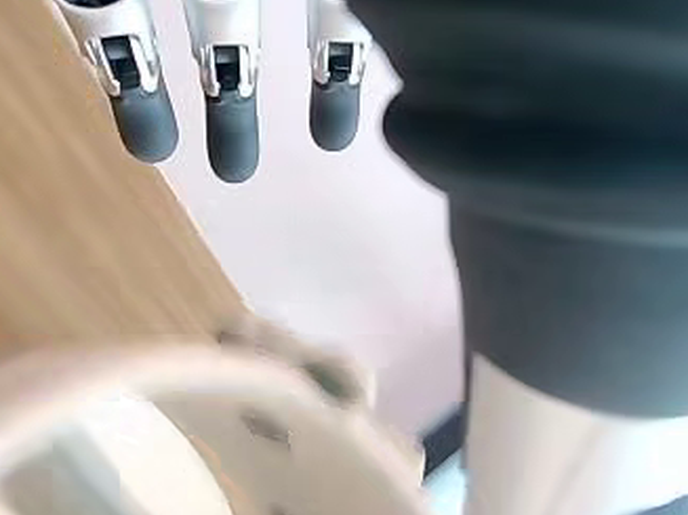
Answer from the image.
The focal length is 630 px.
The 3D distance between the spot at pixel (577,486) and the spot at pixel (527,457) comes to 0.5cm.
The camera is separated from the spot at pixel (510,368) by 6.4cm.
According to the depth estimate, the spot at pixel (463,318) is 6.9cm from the camera.
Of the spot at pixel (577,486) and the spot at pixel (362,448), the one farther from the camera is the spot at pixel (362,448).
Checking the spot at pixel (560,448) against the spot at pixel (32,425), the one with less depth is the spot at pixel (560,448).
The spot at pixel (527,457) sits 6.6cm from the camera.
